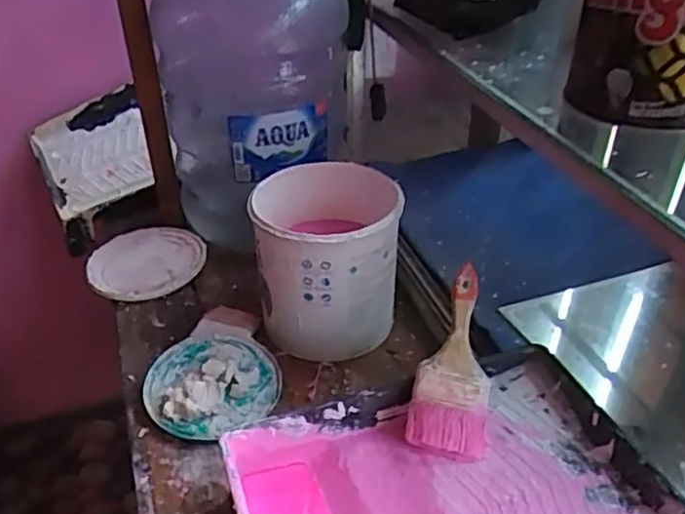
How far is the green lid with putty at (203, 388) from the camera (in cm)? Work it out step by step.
Edges: (141, 389), (282, 389)
True size parallel to the image plane: about 16.7 cm
Size in pixels = 282 - 141 = 141 px
Focal length: about 660 px
Depth = focal length * true size / size in pixels = 660 * 16.7 / 141 = 78.2 cm
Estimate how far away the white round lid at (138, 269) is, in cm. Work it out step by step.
Edges: (86, 278), (207, 248)
True size parallel to the image plane: about 19.0 cm
Size in pixels = sqrt((207 - 86)^2 + (278 - 248)^2) = 125 px
Depth = focal length * true size / size in pixels = 660 * 19.0 / 125 = 100.3 cm
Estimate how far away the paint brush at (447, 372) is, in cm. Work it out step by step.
Edges: (467, 262), (443, 453)
True size parallel to the image plane: about 19.4 cm
Size in pixels = sqrt((467 - 443)^2 + (453 - 262)^2) = 193 px
Depth = focal length * true size / size in pixels = 660 * 19.4 / 193 = 66.3 cm
